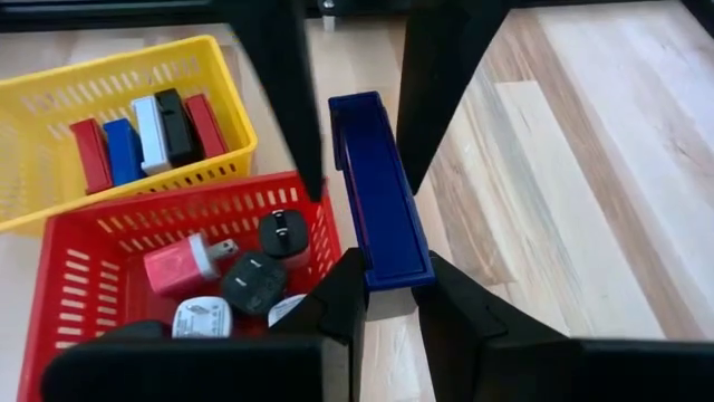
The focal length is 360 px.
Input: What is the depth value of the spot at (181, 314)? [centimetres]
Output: Close to 19.6 centimetres.
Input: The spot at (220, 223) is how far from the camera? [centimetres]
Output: Looks like 23.8 centimetres.
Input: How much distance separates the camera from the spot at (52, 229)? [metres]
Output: Somewhere near 0.193 metres.
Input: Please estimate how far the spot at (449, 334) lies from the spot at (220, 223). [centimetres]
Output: They're about 19.7 centimetres apart.
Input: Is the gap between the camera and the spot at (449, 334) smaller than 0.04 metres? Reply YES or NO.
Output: NO
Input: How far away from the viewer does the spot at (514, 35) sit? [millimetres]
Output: 378 millimetres or so.
